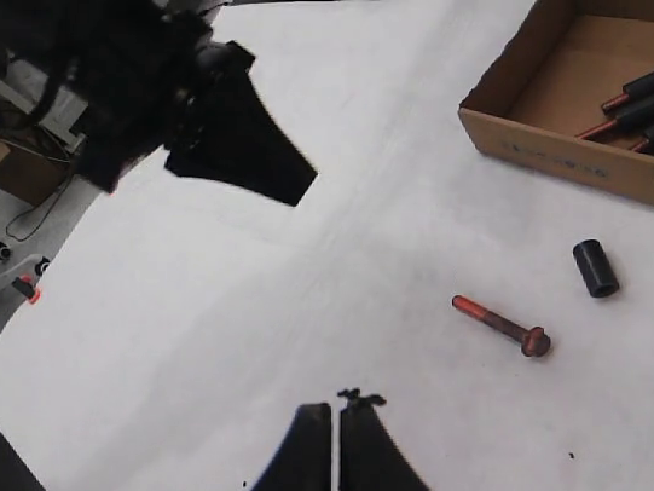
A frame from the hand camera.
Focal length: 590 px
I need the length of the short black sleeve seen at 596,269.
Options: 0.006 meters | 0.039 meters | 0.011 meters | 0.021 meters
0.039 meters
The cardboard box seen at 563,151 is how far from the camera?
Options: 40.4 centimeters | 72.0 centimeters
40.4 centimeters
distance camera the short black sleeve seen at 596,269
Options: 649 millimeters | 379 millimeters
379 millimeters
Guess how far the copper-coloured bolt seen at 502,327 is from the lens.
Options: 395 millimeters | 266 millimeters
395 millimeters
